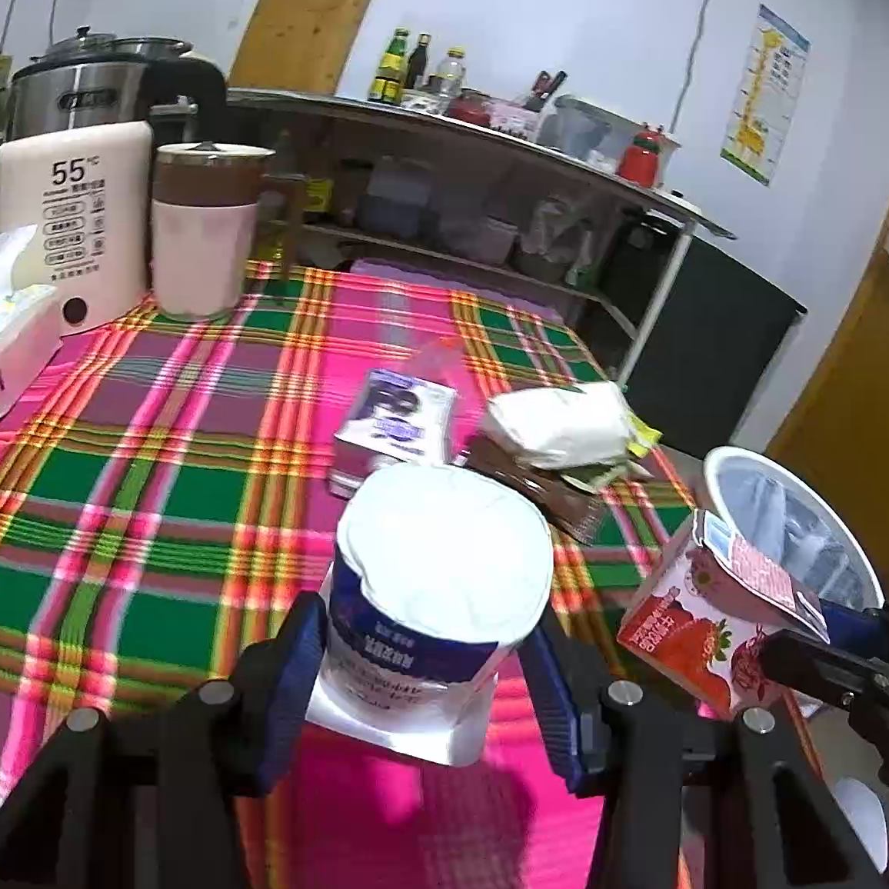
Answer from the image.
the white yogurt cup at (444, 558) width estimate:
1.7 in
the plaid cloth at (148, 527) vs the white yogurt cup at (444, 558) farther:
the plaid cloth
